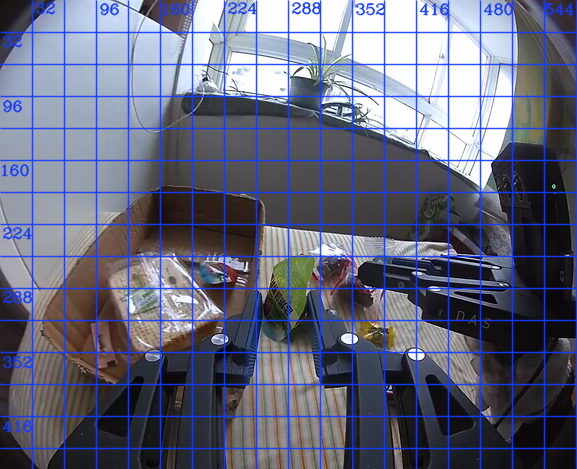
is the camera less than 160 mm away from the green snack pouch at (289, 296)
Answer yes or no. yes
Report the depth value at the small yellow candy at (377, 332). 231 mm
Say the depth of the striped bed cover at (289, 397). 159 mm
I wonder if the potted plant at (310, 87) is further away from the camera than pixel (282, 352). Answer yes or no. yes
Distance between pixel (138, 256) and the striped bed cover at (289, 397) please 197 mm
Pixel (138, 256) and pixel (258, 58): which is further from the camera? pixel (258, 58)
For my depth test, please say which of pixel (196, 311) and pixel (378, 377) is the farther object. pixel (196, 311)
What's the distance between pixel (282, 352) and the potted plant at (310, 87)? 775 mm
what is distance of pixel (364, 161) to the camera 755 mm
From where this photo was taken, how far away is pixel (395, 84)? 1189 mm
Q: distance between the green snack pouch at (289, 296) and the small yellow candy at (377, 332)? 186 mm
